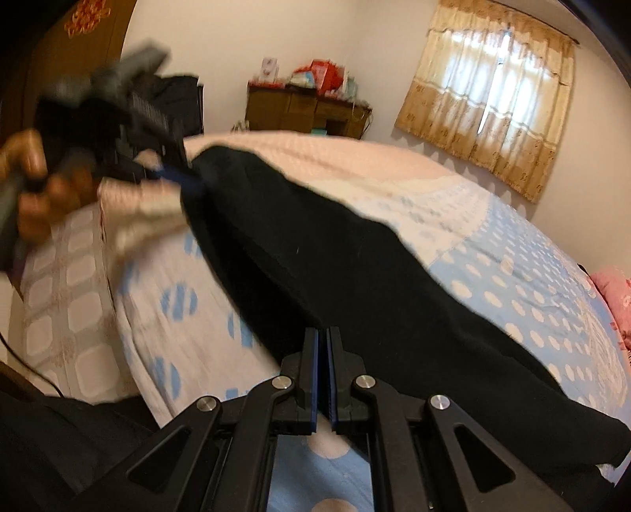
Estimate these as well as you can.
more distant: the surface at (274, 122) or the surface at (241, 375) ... The surface at (274, 122).
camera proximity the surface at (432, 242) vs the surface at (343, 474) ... The surface at (343, 474).
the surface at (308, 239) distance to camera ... 21 cm.
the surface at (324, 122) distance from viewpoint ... 191 cm.
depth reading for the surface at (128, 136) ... 12 cm.
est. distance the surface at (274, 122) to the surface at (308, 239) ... 181 cm.
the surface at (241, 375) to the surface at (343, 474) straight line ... 8 cm.
